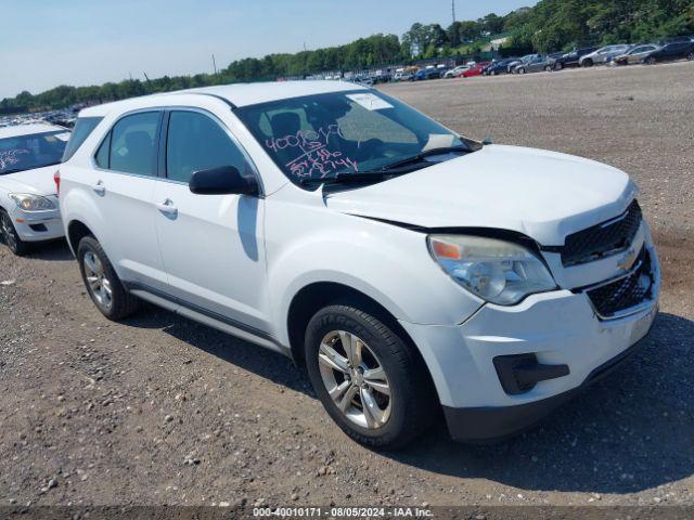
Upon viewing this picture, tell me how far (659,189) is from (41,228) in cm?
769

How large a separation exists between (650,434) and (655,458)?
197mm

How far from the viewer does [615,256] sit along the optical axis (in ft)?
10.2

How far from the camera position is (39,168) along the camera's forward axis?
9.14 meters

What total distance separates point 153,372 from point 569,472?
2964 mm

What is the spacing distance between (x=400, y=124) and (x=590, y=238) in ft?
6.25

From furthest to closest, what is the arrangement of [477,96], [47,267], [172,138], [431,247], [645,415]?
[477,96]
[47,267]
[172,138]
[645,415]
[431,247]

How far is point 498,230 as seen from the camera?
291cm

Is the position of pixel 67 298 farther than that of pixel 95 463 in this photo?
Yes

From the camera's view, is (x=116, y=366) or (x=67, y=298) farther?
(x=67, y=298)

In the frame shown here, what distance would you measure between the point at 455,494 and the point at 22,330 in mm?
4503

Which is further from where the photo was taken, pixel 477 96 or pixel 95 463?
pixel 477 96

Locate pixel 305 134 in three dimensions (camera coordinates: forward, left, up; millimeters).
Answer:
(3990, 258, 775)

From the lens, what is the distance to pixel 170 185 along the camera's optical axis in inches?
171

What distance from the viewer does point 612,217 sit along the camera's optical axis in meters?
3.15

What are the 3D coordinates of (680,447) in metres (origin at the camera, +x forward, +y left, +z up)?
(3.19, -1.65, -0.93)

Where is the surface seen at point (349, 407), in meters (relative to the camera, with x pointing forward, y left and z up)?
(3.50, -0.01, -0.80)

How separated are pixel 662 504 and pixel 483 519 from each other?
2.57 feet

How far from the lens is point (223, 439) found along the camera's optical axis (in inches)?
148

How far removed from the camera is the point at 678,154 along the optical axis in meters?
9.87

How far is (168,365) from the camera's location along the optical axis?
15.7 ft

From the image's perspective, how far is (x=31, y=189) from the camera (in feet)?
27.1

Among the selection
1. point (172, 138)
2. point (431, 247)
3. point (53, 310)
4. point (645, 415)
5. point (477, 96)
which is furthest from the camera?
point (477, 96)
